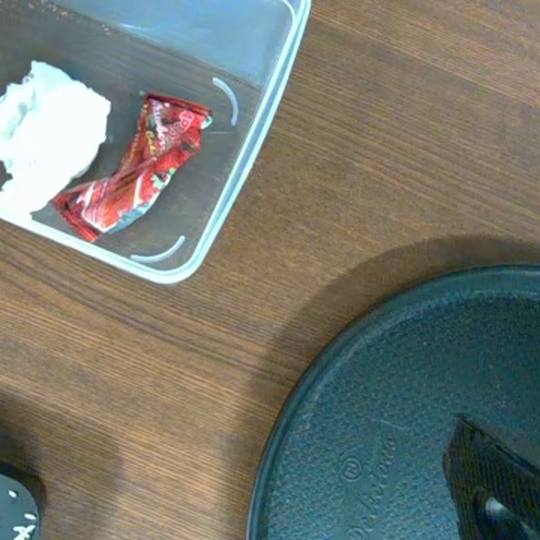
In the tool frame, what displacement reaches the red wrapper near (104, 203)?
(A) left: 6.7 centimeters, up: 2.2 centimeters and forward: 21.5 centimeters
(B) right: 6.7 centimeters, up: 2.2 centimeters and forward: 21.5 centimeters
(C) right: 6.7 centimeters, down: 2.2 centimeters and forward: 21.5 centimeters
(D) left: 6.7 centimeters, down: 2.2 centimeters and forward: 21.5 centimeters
(D)
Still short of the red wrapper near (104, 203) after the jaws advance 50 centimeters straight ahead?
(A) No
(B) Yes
(A)
